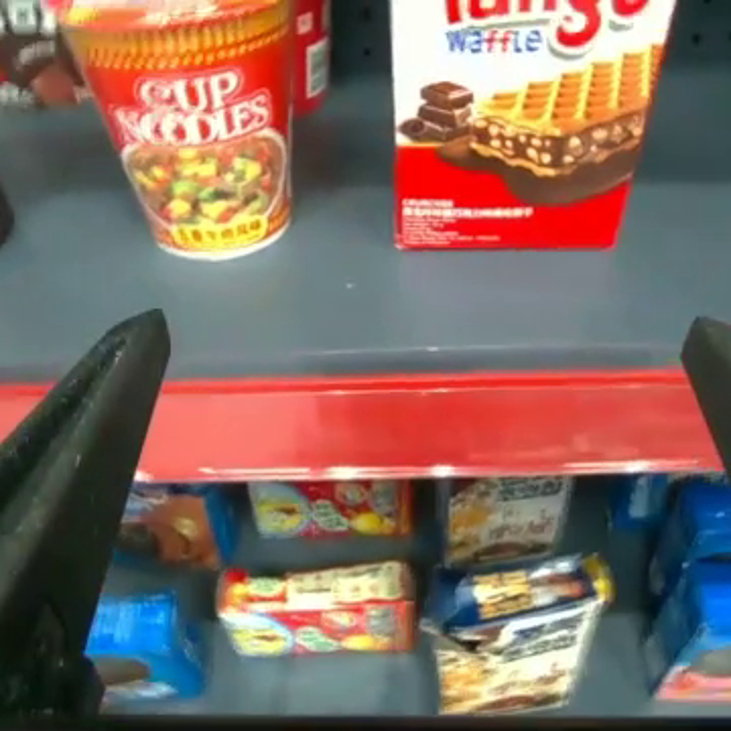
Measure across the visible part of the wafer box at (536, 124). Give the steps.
Physical size ~ 9.5 cm
Opposite edges: (394, 124), (646, 124)
Apparent size = 646 - 394 = 252 px
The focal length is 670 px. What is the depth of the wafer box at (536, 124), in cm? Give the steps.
Depth = focal length * physical size / apparent size = 670 * 9.5 / 252 = 25.3 cm
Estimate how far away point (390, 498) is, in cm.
57.1
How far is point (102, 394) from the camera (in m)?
0.100
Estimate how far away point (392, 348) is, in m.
0.241
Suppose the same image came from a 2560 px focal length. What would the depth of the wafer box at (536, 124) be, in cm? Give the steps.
Depth = focal length * physical size / apparent size = 2560 * 9.5 / 252 = 96.5 cm
